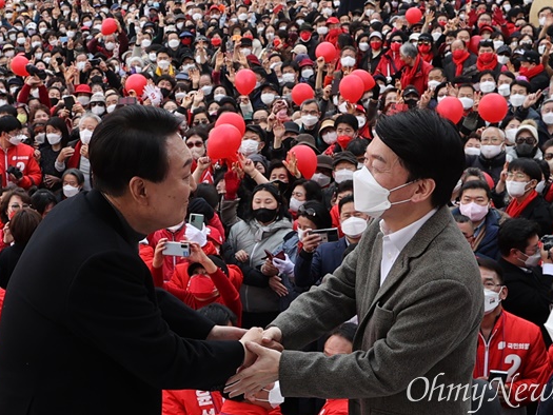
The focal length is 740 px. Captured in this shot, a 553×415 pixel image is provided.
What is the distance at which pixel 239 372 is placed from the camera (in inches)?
96.7

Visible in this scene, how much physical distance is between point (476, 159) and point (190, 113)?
404 centimetres

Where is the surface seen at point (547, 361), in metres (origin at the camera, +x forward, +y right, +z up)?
(4.24, 1.54, -0.88)

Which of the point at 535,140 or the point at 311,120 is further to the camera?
the point at 311,120

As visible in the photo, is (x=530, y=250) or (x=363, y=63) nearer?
(x=530, y=250)

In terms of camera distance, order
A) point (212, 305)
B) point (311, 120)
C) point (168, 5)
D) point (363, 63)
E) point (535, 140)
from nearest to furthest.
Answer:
1. point (212, 305)
2. point (535, 140)
3. point (311, 120)
4. point (363, 63)
5. point (168, 5)

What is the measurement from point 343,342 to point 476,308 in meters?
1.91

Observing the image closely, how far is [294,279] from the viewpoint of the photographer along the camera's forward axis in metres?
5.52

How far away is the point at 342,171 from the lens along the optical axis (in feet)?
22.5

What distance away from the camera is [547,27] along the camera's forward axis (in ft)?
39.8

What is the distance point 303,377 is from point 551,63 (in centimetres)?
927

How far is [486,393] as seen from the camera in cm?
340

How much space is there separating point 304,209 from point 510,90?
15.5ft

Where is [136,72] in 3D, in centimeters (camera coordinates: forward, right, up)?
(1369, -260, 251)

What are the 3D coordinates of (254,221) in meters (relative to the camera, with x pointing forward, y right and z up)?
(6.03, -0.18, -0.12)

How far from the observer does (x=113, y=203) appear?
224cm

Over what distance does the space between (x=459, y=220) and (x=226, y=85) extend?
749 cm

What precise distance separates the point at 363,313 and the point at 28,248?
3.58 feet

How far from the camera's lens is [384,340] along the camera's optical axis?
2223 millimetres

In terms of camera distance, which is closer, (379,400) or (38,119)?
(379,400)

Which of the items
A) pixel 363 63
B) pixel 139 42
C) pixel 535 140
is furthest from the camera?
pixel 139 42

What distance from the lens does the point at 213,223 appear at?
5989 mm

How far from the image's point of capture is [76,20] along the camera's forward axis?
1926 cm
